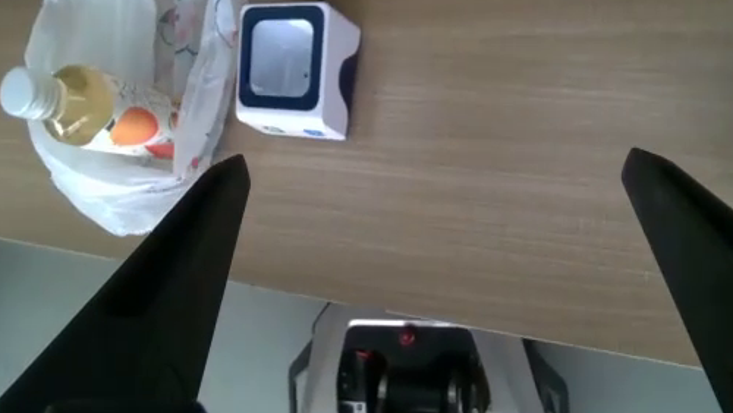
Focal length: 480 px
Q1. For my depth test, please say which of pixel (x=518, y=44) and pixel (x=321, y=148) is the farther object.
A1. Pixel (x=321, y=148) is the more distant one.

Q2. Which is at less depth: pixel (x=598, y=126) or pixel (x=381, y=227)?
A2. Pixel (x=598, y=126) is in front.

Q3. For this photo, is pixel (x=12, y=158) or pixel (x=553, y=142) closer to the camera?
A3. That's pixel (x=553, y=142).

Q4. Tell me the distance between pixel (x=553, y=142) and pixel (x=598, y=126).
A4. Best guess: 3.6 cm.

